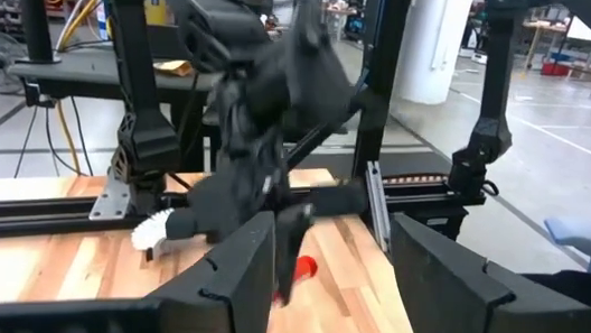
Q1. How far is the point at x=409, y=62 from where the picture was taken in centimeters? Leave out the unit.
A1. 400.2

Q2. Quick one: depth of the point at x=409, y=68 in centimeters? Leave out the unit.
A2. 402.4

Q3. I'd like to know the distance between the point at x=188, y=301 and the point at x=50, y=267. In centimeters, please. Leave out the unit.
A3. 54.1

Q4. distance the point at x=409, y=62 and the point at x=409, y=68
In centimeters, please. Leave out the unit.
A4. 7.3

